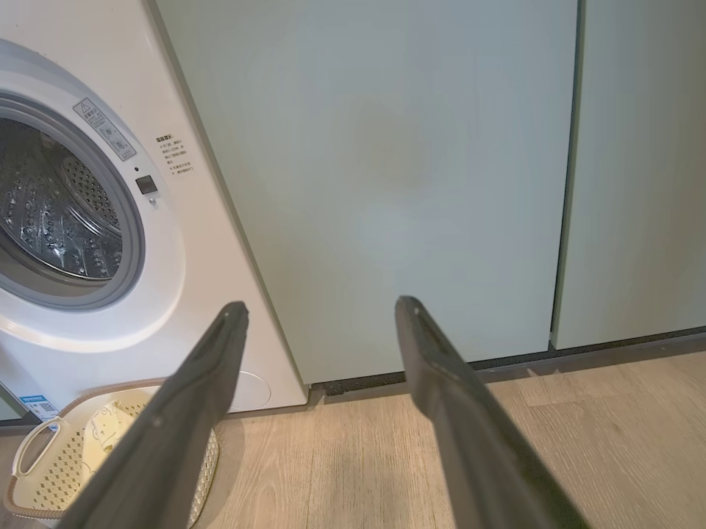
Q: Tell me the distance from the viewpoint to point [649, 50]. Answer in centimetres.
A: 39.2 centimetres
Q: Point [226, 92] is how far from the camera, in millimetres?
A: 386 millimetres
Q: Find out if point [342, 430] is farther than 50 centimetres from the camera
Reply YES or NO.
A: YES
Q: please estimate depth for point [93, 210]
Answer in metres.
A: 0.514 metres
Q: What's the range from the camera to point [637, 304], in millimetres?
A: 578 millimetres
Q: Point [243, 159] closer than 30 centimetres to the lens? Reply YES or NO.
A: NO
